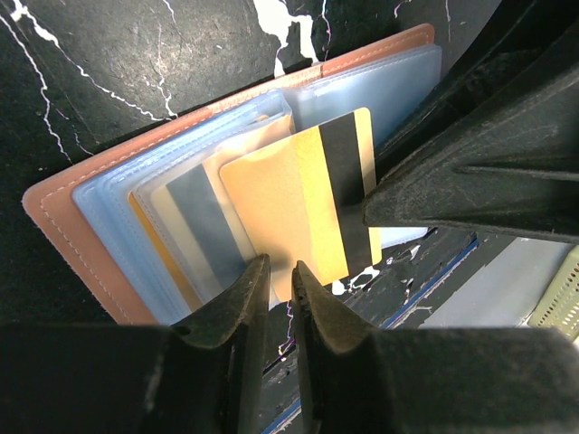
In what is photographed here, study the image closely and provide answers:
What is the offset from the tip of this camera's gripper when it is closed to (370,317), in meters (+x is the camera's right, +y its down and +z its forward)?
(0.069, 0.056, 0.122)

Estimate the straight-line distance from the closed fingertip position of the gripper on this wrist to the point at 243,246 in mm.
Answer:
21

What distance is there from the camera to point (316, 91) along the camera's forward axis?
121 mm

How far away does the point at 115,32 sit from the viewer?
0.293ft

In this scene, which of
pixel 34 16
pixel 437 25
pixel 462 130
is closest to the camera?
pixel 34 16

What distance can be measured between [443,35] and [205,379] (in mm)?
178

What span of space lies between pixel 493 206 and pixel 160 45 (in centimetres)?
12.0

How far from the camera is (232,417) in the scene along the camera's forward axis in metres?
0.070

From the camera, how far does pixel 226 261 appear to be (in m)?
0.133

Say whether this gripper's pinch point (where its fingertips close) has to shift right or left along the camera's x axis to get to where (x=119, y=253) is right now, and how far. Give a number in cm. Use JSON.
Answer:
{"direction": "left", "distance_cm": 4.9}

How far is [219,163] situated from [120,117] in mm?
31

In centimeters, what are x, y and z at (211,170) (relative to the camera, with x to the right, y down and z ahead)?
(-2.3, -1.5, 11.2)

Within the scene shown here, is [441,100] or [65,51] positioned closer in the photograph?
[65,51]

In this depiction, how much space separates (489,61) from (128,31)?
11.1 cm

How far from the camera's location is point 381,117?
138 millimetres

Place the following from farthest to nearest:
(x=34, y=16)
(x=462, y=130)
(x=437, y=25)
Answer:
1. (x=437, y=25)
2. (x=462, y=130)
3. (x=34, y=16)

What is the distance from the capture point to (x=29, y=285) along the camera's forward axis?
0.351 ft

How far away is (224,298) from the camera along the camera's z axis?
96 mm

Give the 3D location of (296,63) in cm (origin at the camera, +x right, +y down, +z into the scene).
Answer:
(0.5, -5.5, 12.5)

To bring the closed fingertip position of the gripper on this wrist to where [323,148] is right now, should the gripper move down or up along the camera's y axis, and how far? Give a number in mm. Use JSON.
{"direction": "up", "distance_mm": 44}

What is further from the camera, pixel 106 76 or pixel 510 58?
pixel 510 58

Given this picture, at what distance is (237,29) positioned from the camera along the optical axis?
4.22 inches

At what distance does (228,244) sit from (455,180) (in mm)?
82

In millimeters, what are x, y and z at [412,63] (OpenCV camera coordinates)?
(48, -58, 131)

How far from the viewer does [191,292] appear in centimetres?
13.1

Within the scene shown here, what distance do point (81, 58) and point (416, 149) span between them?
104 millimetres
